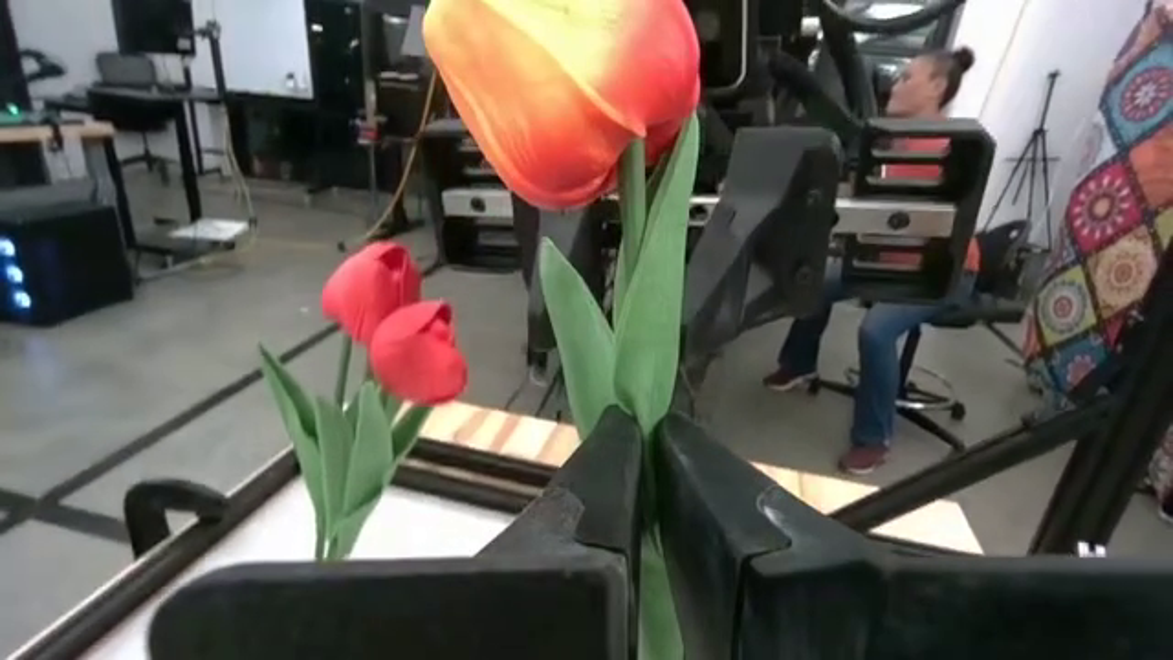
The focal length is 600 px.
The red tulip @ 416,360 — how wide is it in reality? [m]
Around 0.04m
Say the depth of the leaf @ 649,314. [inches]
Around 4in
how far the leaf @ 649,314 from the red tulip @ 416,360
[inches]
Around 6in
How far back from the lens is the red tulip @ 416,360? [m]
Around 0.23m
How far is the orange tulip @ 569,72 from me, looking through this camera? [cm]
Around 8cm
